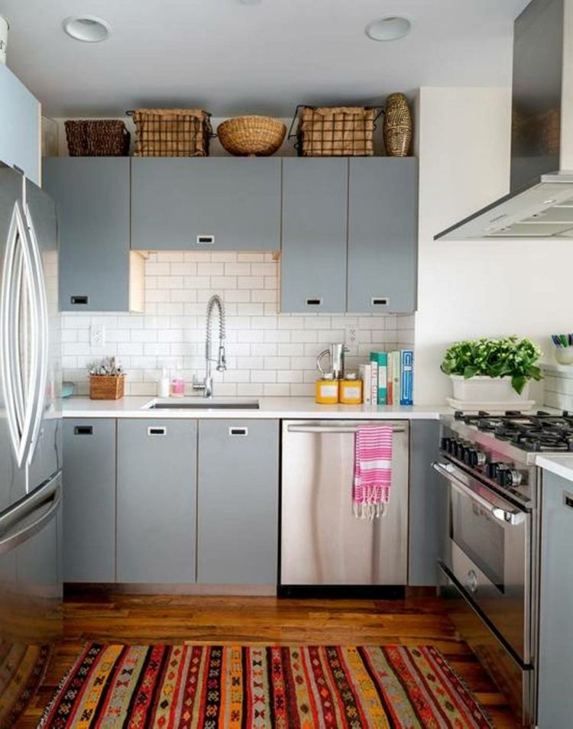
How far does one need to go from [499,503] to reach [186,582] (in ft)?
5.47

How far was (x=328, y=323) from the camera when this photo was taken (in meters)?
3.69

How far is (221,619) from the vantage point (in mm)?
2854

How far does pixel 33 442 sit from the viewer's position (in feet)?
6.73

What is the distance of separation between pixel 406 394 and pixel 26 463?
80.2 inches

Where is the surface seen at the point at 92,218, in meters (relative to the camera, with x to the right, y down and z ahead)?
(-1.06, -0.79, 3.29)

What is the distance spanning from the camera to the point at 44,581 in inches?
87.4

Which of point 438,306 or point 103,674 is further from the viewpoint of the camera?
point 438,306

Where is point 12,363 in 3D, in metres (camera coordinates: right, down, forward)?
(-0.86, 0.00, 1.90)

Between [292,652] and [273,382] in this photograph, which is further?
[273,382]

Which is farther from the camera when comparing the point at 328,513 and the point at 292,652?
the point at 328,513

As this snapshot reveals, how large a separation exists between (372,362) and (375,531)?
94 cm

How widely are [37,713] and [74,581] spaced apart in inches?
37.2

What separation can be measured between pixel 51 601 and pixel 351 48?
8.81 ft

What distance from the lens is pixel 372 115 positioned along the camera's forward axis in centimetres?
327

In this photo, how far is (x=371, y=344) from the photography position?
12.1ft

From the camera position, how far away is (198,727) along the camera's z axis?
81.4 inches

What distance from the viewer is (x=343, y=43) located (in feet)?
9.01

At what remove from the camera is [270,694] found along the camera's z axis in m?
2.25

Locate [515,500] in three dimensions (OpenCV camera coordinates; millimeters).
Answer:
(789, 468, 2088)

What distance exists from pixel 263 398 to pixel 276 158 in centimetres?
137

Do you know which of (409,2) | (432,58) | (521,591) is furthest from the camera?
(432,58)

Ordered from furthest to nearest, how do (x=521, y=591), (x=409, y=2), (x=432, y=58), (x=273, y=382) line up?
(x=273, y=382), (x=432, y=58), (x=409, y=2), (x=521, y=591)
